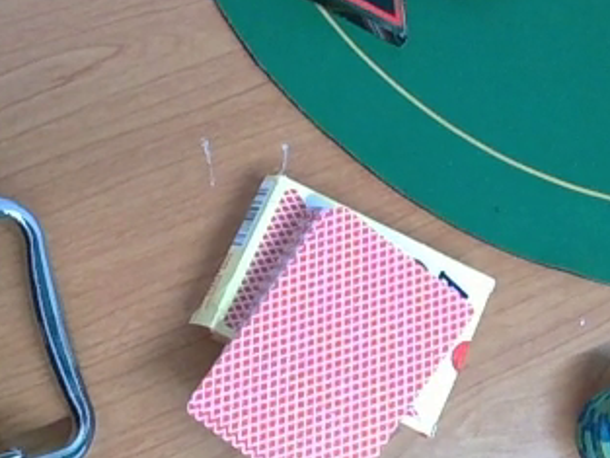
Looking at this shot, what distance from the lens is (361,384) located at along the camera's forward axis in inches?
10.57

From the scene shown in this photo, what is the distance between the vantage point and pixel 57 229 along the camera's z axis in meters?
0.287

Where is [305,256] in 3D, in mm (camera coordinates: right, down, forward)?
(-1, 10, 273)

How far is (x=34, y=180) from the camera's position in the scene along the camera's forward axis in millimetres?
289

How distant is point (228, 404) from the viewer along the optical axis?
25.8 centimetres

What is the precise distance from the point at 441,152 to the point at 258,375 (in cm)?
12.6

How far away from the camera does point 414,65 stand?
0.330 metres

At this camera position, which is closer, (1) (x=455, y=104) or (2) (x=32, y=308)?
(2) (x=32, y=308)

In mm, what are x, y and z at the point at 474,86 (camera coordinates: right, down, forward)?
(70, -59, 335)

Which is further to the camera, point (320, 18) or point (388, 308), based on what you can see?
point (320, 18)

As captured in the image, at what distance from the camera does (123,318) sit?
0.287 m

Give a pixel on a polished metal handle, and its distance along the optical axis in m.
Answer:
[63,338], 0.273 m

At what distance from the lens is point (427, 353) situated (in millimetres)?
275

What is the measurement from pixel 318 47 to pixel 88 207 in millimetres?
116

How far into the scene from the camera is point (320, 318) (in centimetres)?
27.0

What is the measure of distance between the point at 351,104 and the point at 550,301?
11.4 cm

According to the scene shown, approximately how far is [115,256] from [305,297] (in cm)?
7.7

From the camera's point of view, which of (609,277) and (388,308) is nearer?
(388,308)
